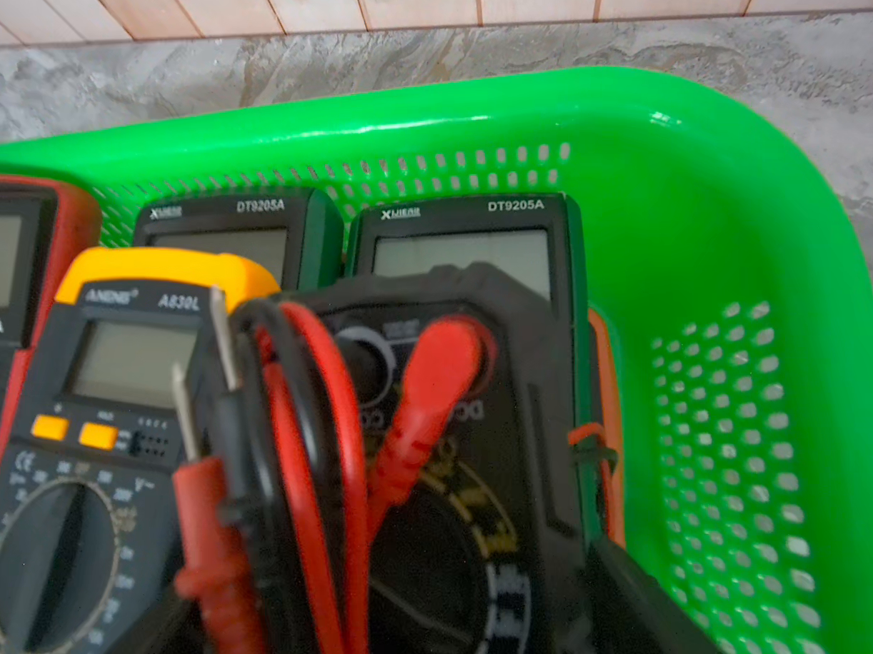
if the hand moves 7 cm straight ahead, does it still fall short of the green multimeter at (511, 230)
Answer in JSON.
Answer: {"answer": true}
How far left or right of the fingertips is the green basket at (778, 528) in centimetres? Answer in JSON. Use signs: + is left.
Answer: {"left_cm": -9.9}
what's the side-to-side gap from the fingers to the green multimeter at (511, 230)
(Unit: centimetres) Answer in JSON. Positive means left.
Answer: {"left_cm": -3.3}
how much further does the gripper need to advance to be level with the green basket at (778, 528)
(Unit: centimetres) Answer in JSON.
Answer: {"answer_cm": 2.9}
